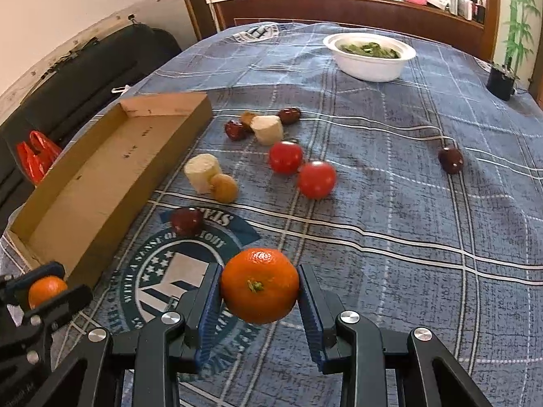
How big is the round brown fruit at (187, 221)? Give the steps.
Actual size: about 2.5 cm
Edge pixels: (187, 207), (187, 236)
Size in the image = 236 - 207 = 29 px
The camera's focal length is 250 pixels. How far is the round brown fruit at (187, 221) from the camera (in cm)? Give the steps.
Distance from the camera = focal length * actual size / size in the image = 250 * 2.5 / 29 = 21.6 cm
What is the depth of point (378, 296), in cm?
15.6
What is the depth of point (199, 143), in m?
0.303
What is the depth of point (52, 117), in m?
0.842
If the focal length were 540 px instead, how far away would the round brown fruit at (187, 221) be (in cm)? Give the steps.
Distance from the camera = focal length * actual size / size in the image = 540 * 2.5 / 29 = 46.6 cm
